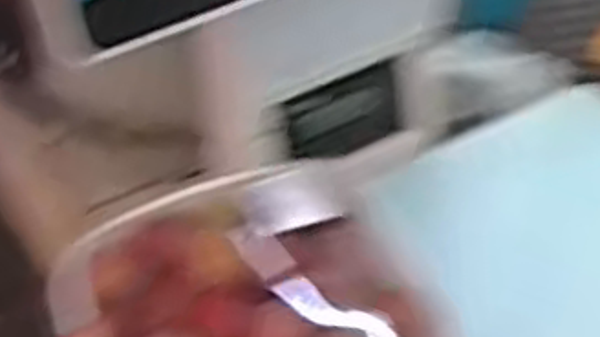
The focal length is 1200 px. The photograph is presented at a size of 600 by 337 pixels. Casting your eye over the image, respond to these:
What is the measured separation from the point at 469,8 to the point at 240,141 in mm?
275

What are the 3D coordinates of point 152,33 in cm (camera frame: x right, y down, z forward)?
(-6.8, -6.2, 55.3)

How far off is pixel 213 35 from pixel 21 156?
13.41 inches

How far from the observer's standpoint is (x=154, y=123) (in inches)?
31.62

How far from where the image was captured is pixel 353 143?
2.597ft

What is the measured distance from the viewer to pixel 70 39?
528 millimetres

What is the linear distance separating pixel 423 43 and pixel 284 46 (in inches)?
4.65

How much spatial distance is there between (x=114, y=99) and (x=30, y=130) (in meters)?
0.188

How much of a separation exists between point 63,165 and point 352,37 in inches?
13.31

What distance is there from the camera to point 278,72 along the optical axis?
72.0 cm

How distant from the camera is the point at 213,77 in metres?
0.723

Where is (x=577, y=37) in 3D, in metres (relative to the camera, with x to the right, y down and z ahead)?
(0.195, -0.092, 0.851)

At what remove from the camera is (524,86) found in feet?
2.808

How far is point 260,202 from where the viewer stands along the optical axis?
584 mm

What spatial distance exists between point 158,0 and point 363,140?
0.271 metres

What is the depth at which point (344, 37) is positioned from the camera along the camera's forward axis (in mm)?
742

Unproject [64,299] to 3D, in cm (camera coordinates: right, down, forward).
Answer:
(-10.8, 6.0, 54.4)

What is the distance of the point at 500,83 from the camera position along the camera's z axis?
848 millimetres
